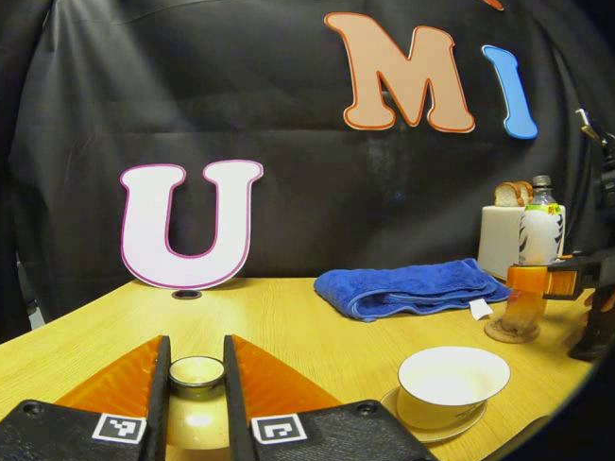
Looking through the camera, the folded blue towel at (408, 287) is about 49.8 cm away.
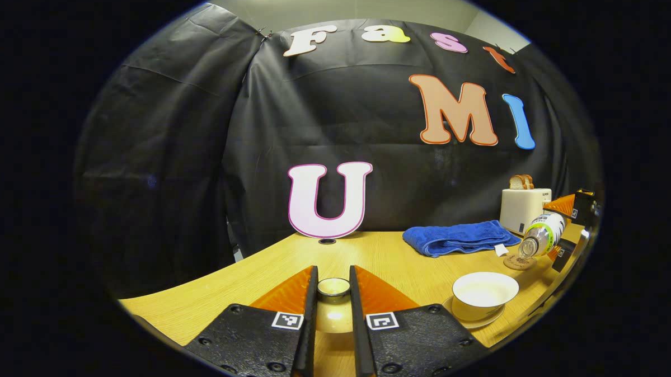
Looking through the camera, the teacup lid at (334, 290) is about 11.0 cm away.
